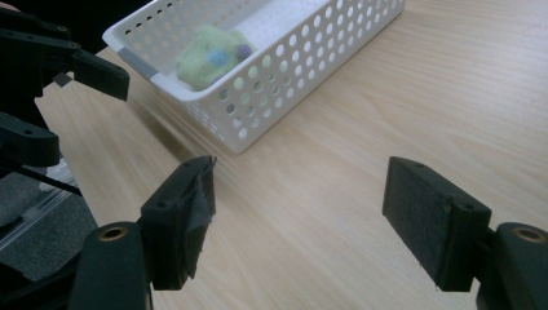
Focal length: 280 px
camera depth of the point at 366,207:
20 cm
camera-to-point at 222,132 distance:
24 cm
the point at 142,85 vs the point at 449,124 nearer camera:
The point at 449,124
3D dist the point at 222,132 to the point at 222,296:
13 cm
camera-to-point at 84,60 distance:
20 cm
distance to the point at 327,75 minus distance to the point at 222,296:
9 cm
